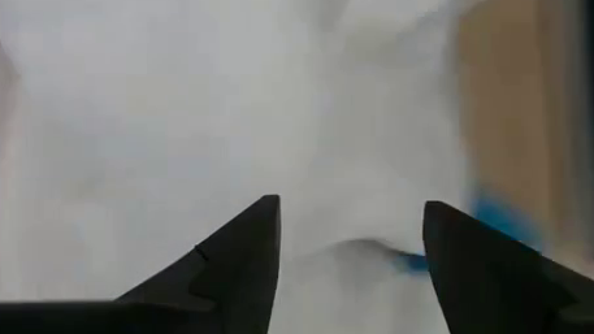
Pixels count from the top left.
Looking at pixel <481, 239> and pixel <293, 187>, the one further back is pixel <293, 187>.
Pixel <3, 56> has a depth from the camera of 0.26 m.
How much farther pixel <180, 9> is than pixel <260, 278> from the camera: 0.20 m.
The scene depth at pixel <160, 267> is 0.27 m.
The straight-line distance between pixel <260, 278> and pixel <3, 56> is 0.26 m.
Seen from the camera, pixel <325, 63> lies at a depth of 0.31 m.
The distance separating pixel <293, 187> and pixel <160, 267> is roughly 0.10 m.
